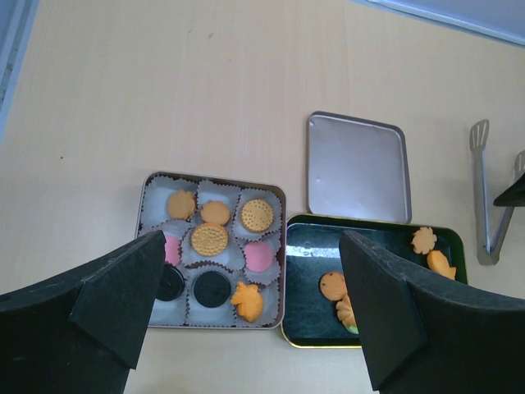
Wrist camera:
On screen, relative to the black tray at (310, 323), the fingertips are higher.
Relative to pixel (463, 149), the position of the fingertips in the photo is lower.
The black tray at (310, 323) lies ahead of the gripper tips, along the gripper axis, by 65 mm.
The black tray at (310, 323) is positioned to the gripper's right.
